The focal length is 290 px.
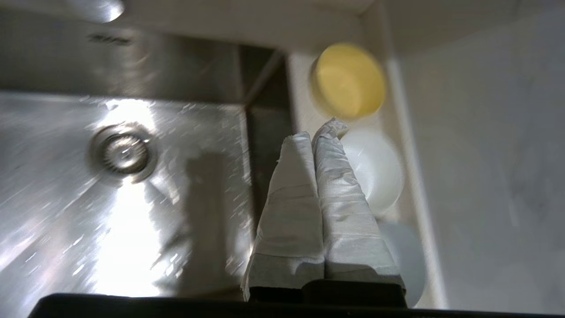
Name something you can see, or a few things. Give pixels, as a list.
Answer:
- narrow counter strip [300, 94]
- sink [66, 212]

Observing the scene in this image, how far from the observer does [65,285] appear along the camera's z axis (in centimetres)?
45.0
